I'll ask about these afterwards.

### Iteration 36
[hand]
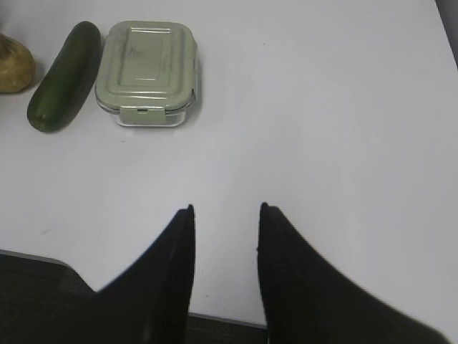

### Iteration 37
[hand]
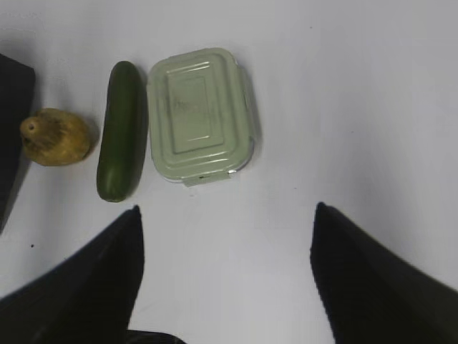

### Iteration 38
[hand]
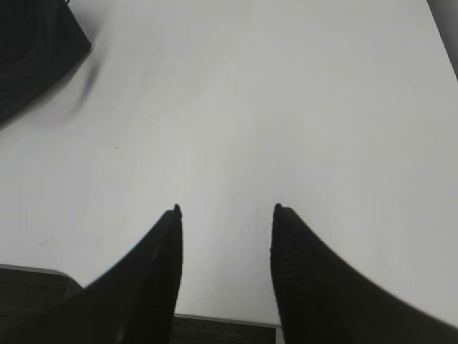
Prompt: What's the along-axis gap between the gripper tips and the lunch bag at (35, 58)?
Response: 28.8 cm

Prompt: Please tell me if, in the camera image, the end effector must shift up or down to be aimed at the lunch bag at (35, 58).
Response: up

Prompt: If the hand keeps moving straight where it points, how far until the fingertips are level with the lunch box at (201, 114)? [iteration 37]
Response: 23.9 cm

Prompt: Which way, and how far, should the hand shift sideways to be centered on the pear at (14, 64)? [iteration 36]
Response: left 23.1 cm

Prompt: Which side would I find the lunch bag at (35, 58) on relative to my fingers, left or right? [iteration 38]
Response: left

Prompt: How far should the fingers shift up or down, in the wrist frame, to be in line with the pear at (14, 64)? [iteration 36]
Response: up 0.5 cm

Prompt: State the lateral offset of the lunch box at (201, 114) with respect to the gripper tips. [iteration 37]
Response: left 2.2 cm

